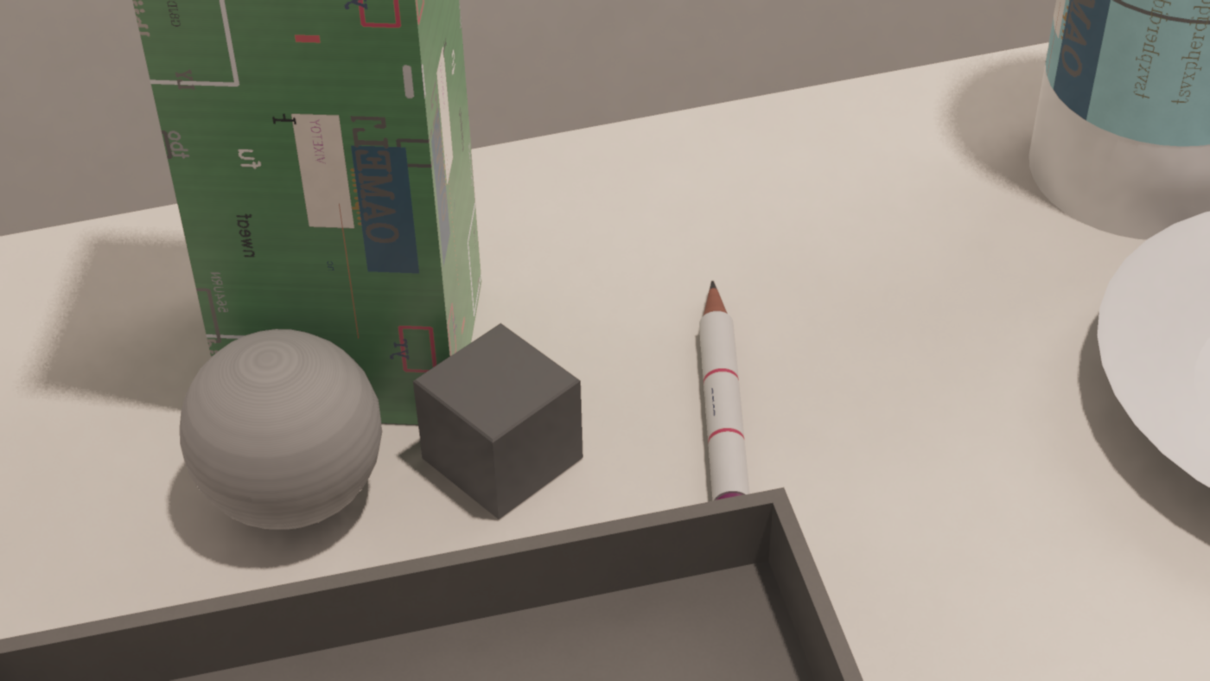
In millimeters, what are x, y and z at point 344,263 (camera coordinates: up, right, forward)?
(22, -73, 541)

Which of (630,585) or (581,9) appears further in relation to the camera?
(581,9)

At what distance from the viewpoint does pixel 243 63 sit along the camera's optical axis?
495 millimetres

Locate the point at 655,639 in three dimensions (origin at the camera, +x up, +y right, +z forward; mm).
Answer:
(-81, 14, 525)

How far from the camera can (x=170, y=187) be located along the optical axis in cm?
95.7

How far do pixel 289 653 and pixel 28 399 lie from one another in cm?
13.7

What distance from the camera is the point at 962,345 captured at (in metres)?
0.61

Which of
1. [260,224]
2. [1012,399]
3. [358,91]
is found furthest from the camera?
[1012,399]

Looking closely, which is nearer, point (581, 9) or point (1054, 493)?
point (1054, 493)

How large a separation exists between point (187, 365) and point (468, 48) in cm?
38.1

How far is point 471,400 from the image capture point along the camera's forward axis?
1.794ft

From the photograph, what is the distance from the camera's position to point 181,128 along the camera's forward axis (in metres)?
0.51

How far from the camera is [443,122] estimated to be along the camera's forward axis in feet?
1.75

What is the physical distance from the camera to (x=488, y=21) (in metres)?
0.94

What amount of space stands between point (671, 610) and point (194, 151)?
18.0 cm

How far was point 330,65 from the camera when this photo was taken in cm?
49.3

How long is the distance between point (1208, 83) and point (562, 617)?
262mm
